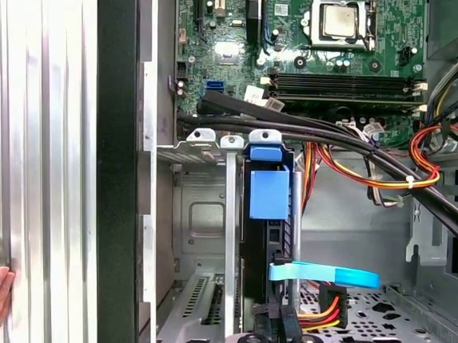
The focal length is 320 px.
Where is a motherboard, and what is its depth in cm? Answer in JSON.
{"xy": [336, 60], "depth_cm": 31.0}
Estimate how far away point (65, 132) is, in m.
0.32
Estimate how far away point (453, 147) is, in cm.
30.7
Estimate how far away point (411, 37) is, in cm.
31.4
